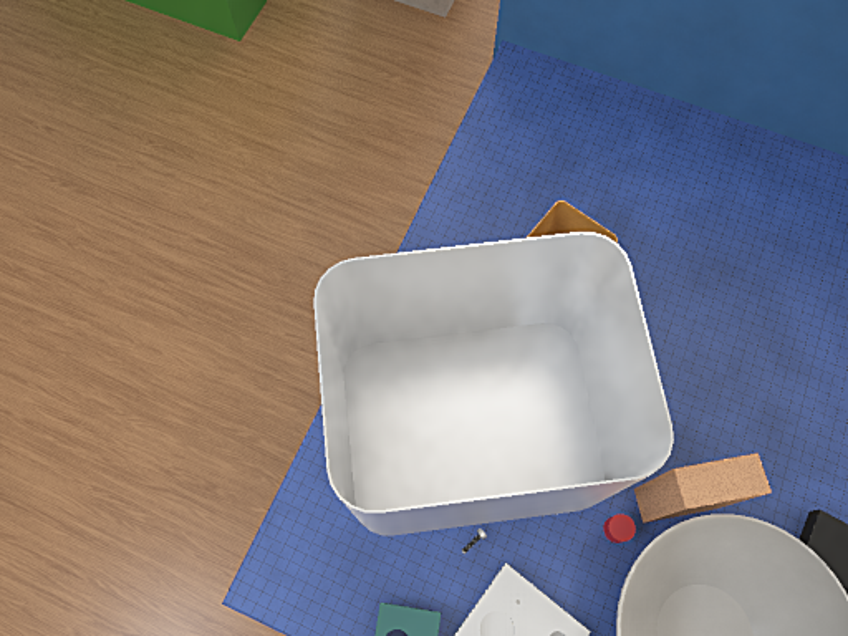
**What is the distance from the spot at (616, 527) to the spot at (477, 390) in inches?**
8

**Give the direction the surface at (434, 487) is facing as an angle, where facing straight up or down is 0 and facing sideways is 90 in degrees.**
0

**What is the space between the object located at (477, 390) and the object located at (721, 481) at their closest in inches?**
1

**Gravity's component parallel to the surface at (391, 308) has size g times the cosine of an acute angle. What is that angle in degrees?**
0

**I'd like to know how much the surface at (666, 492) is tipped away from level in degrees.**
90

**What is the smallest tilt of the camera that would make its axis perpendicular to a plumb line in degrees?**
69

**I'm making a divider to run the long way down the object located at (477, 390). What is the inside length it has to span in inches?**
11

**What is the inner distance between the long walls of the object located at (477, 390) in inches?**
8

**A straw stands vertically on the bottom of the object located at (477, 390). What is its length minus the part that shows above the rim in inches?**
9

